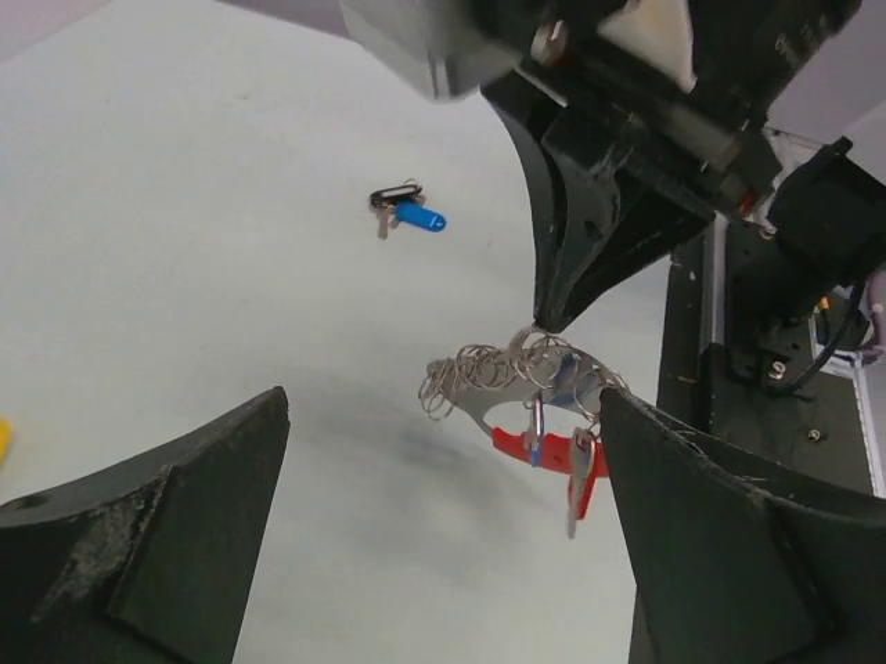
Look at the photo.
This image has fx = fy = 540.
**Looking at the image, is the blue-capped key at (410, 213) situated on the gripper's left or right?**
left

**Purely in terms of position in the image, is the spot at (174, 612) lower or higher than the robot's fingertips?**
lower

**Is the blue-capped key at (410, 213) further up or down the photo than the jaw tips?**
up

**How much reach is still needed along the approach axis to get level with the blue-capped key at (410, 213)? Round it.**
31 centimetres

